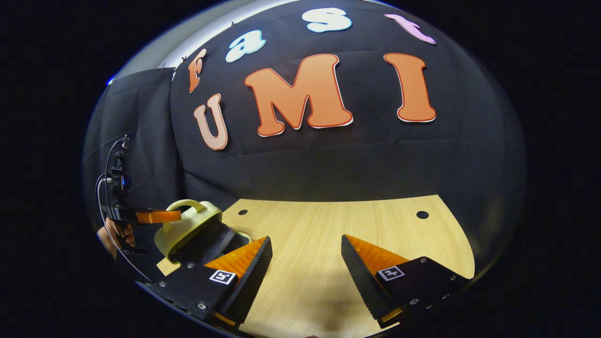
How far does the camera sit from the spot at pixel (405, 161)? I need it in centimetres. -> 44.8 cm.
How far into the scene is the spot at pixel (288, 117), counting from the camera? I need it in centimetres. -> 49.0 cm.
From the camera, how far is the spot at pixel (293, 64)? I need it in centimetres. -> 37.9 cm.
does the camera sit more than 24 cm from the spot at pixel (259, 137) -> Yes.
